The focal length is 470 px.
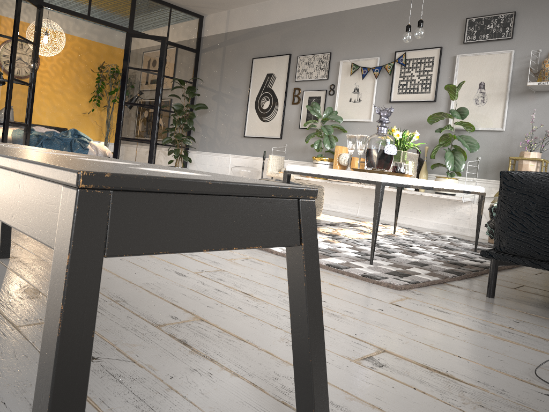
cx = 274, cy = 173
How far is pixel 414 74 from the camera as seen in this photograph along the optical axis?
5435mm

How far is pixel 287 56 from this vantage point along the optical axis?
6.88 m

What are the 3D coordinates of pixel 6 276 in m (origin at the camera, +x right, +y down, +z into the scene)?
(-0.93, 0.36, 1.64)

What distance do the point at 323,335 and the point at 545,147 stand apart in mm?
4475

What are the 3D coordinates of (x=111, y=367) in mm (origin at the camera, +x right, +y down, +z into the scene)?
(-360, 429, 1050)

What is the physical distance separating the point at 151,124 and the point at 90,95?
3097 mm

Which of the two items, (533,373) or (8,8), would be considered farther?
(8,8)

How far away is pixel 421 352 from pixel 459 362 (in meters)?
0.10

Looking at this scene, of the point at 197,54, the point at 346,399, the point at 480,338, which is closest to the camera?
the point at 346,399

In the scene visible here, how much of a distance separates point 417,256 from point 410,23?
3.44 m

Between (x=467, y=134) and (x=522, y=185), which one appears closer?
(x=522, y=185)

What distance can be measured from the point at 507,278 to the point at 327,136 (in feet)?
11.3

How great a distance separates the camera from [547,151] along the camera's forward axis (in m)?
4.44

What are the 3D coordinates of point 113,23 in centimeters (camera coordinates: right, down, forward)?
(-247, -230, 728)

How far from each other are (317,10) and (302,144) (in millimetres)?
1866

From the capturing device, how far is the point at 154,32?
25.6ft

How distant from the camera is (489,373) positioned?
1.27 metres

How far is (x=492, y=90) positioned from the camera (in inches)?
189

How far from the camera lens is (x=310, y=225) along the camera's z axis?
75 centimetres

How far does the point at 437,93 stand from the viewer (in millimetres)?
5241

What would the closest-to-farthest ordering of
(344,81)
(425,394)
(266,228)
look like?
1. (266,228)
2. (425,394)
3. (344,81)

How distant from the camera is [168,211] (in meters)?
0.57

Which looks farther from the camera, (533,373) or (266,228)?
(533,373)
